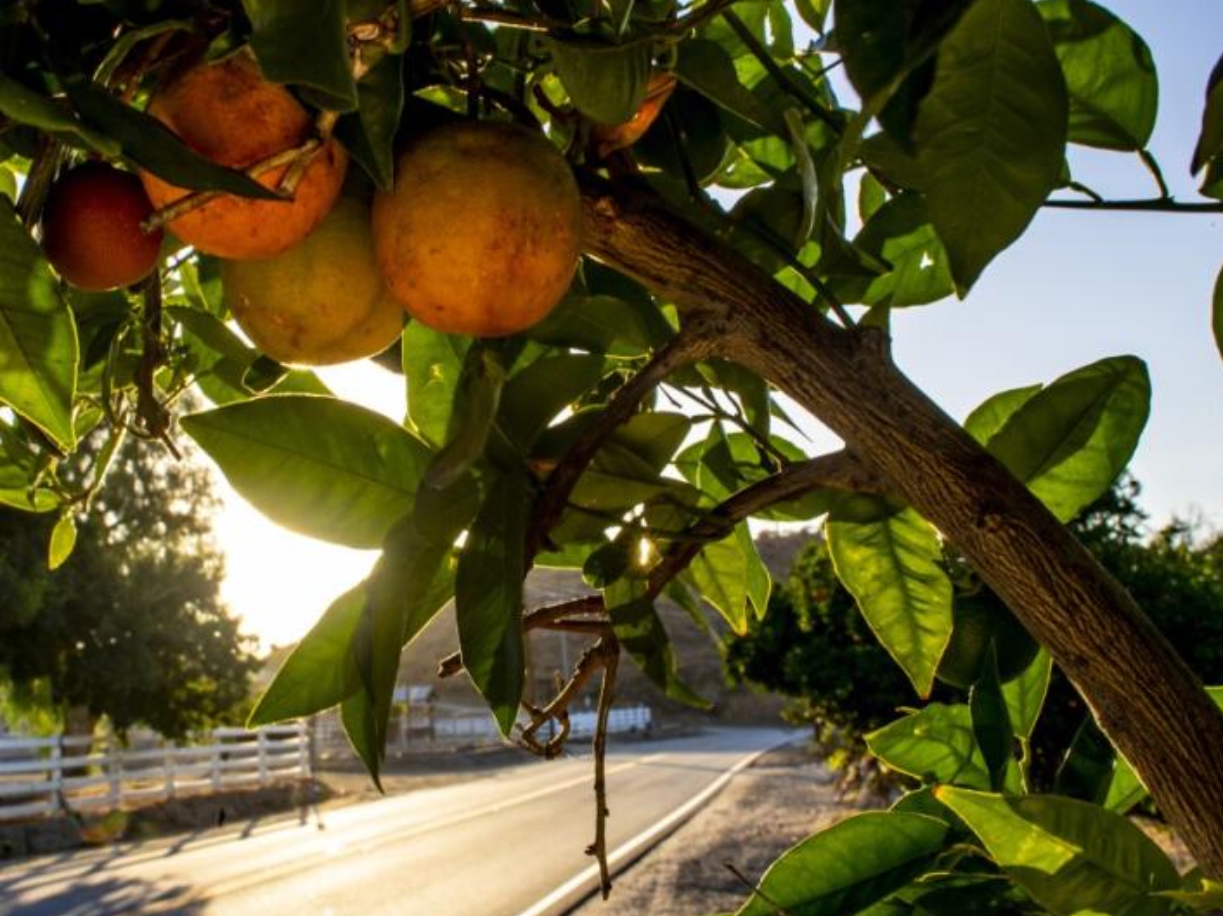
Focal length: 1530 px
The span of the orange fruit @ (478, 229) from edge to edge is 7.4 centimetres.
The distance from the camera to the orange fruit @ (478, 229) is 52.1 centimetres.
